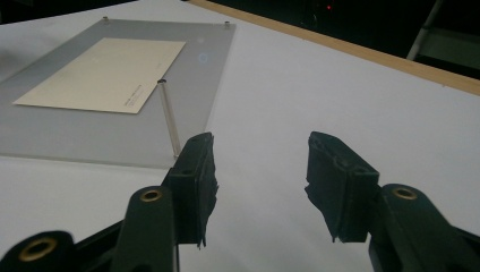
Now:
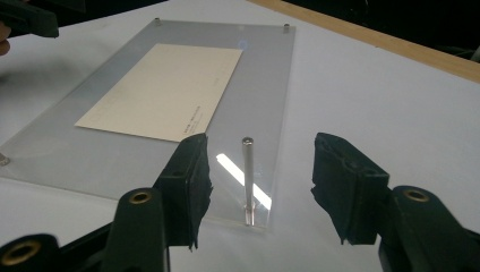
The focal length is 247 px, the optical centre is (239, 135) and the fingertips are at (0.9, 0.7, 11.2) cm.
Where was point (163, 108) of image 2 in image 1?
[105, 87]
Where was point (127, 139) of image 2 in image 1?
[68, 113]
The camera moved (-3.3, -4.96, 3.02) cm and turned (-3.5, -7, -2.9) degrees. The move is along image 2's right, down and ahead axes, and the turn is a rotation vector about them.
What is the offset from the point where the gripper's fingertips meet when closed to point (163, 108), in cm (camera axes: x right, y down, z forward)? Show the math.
Same point in image 1: (105, 87)
Lens distortion: small
Without the rotation = (105, 87) rotated by (3.5, 7, 2.9) degrees = (143, 69)
Disparity in y = 69 - 108 = -39 px
Pixels from centre = 69 - 135 = -66 px
Depth = (focal length · move down - pixels from centre · move ahead) / disparity = (247 · (-4.96) - (-66) · 3.02) / (-39) = (-1225.12 - (-199.32)) / (-39) = -1025.8 / (-39) = 26.3 cm
Right of the camera = (x - centre x) · depth / focal length = (163 - 239) · 26.3 / 247 = -8.1 cm
Down from the camera = (y - centre y) · depth / focal length = (108 - 135) · 26.3 / 247 = -2.9 cm
Offset = (right, down, depth) - fingertips = (-8.1, -2.9, 26.3) - (0.9, 0.7, 11.2) = (-9.0, -3.6, 15.1) cm
Between the fingers? no
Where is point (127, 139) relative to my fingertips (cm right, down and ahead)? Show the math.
Same point in image 1: (68, 113)
Lens distortion: small
Without the rotation = (68, 113) rotated by (3.5, 7, 2.9) degrees = (110, 92)
Disparity in y = 92 - 139 = -47 px
Pixels from centre = 92 - 135 = -43 px
Depth = (focal length · move down - pixels from centre · move ahead) / disparity = (247 · (-4.96) - (-43) · 3.02) / (-47) = (-1225.12 - (-129.86)) / (-47) = -1095.26 / (-47) = 23.3 cm
Right of the camera = (x - centre x) · depth / focal length = (127 - 239) · 23.3 / 247 = -10.6 cm
Down from the camera = (y - centre y) · depth / focal length = (139 - 135) · 23.3 / 247 = 0.4 cm
Offset = (right, down, depth) - fingertips = (-10.6, 0.4, 23.3) - (0.9, 0.7, 11.2) = (-11.5, -0.3, 12.1) cm
Between the fingers? no
